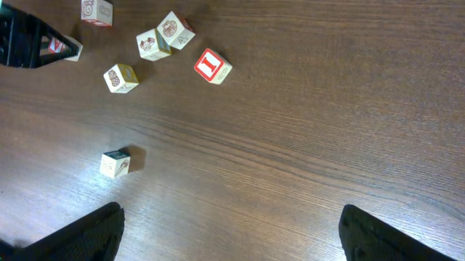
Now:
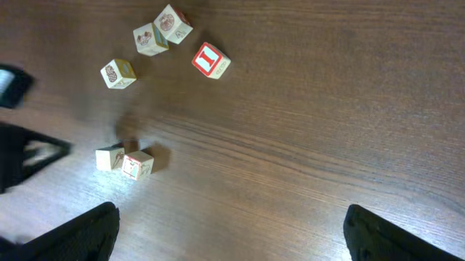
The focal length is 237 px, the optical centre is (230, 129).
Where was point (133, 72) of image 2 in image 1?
[135, 76]
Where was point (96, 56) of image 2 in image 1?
[100, 61]
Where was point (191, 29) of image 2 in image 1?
[193, 35]
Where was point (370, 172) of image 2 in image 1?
[370, 177]
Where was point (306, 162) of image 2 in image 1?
[306, 167]
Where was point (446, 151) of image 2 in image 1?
[445, 158]
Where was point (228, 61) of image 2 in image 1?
[230, 67]
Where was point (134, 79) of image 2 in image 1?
[137, 83]
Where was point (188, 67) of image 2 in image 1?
[190, 72]
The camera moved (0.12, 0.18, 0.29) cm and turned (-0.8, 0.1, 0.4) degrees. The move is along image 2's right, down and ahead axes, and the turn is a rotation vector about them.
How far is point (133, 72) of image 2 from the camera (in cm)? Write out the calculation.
Same point in image 1: (135, 76)
Lens distortion: small
Without the rotation = (135, 76) rotated by (0.8, -0.1, -0.4) degrees = (134, 73)
Disparity in x = 134 − 133 = 1 px, too small to triangulate
Estimated depth ≈ 35.1 cm
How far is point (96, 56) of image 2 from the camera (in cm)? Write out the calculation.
Same point in image 1: (100, 61)
Lens distortion: small
Without the rotation = (100, 61) rotated by (0.8, -0.1, -0.4) degrees = (98, 58)
Disparity in x = 98 − 96 = 2 px, too small to triangulate
Estimated depth ≈ 37.5 cm
